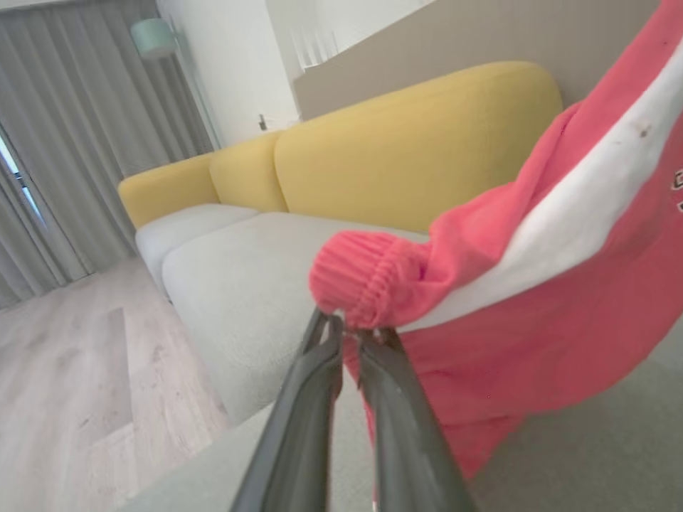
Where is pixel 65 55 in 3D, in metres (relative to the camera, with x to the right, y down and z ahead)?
(-2.138, -1.564, 2.704)

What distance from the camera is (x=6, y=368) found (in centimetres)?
161.7

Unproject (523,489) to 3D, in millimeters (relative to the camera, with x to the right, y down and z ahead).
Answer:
(130, 168, 234)

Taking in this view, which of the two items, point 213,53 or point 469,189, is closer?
point 469,189

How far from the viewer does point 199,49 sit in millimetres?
2597

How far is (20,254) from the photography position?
2713 millimetres

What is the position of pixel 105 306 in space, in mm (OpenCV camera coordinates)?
(-1408, 305, 2069)

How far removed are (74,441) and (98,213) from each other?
2.505 m

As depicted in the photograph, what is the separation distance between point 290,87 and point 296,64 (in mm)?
114

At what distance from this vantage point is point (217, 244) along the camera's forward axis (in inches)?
48.37

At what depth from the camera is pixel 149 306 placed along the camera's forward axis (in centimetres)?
189.1

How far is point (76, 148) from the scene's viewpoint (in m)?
2.832

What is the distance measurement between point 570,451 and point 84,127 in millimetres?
3638

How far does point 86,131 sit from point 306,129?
2509 millimetres

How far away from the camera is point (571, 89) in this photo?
79.7 cm

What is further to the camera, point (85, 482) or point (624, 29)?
point (85, 482)

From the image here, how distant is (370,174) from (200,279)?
56.6 cm

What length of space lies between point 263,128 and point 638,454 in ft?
7.727

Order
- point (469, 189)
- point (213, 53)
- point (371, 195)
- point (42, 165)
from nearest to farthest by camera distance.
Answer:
point (469, 189) < point (371, 195) < point (213, 53) < point (42, 165)

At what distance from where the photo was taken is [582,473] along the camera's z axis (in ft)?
0.761

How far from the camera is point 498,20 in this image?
2.871 feet

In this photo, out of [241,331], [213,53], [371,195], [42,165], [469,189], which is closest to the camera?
[241,331]

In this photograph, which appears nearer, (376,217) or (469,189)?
(469,189)
